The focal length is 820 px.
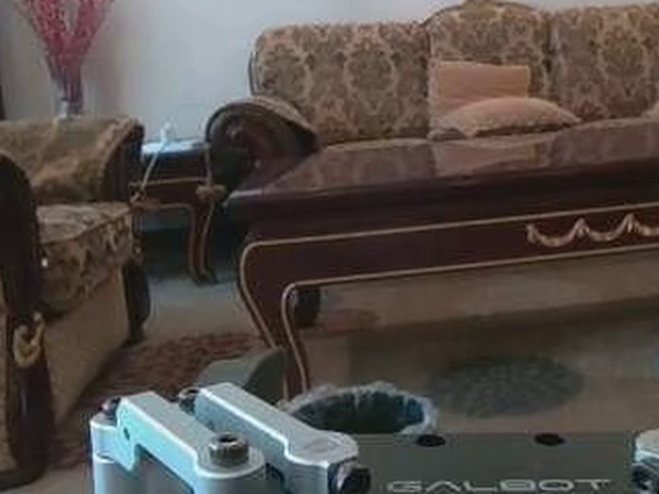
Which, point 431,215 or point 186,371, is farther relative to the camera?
point 186,371

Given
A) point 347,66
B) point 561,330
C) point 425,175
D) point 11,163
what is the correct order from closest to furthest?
point 11,163 < point 425,175 < point 561,330 < point 347,66

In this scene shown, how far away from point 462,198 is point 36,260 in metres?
0.886

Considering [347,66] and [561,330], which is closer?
[561,330]

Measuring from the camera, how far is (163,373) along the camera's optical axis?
7.438 ft

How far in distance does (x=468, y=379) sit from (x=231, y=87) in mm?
2301

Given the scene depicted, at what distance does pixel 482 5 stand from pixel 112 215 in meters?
2.193

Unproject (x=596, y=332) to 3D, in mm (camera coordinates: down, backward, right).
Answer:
(235, -2169, 729)

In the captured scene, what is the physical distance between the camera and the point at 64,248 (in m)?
1.848

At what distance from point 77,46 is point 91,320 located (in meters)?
1.986

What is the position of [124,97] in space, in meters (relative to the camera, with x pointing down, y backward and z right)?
(-0.704, -3.879, -0.947)

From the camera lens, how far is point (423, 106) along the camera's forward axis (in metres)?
3.508

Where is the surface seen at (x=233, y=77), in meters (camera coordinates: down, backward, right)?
(-0.806, -3.853, -0.445)

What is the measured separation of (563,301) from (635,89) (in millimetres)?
1448

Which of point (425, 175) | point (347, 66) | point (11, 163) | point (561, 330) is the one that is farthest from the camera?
point (347, 66)

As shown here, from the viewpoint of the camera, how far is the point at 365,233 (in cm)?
172.7

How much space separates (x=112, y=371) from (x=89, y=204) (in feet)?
1.498

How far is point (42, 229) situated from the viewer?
1.896 meters

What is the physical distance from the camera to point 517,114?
2.937 metres

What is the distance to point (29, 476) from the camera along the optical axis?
171.9 centimetres

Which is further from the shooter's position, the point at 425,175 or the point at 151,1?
the point at 151,1

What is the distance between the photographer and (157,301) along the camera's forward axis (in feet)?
9.887

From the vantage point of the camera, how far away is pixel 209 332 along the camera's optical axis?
2.580 m
